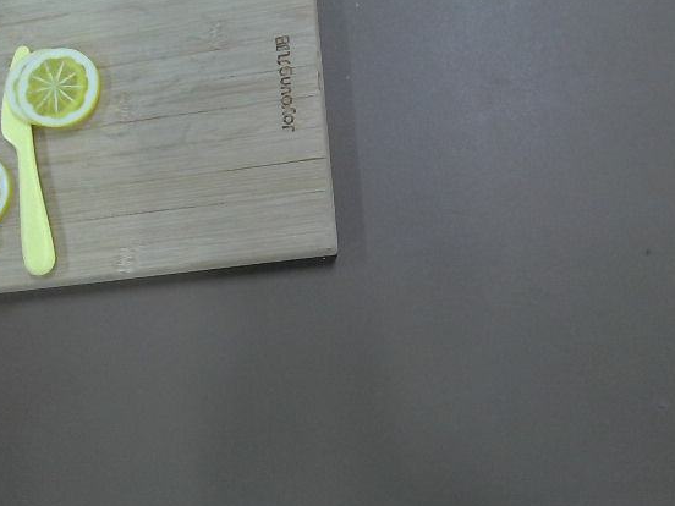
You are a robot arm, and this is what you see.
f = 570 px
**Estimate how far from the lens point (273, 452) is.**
372 millimetres

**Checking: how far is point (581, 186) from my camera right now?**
367 millimetres

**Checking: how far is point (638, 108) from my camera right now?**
369 millimetres

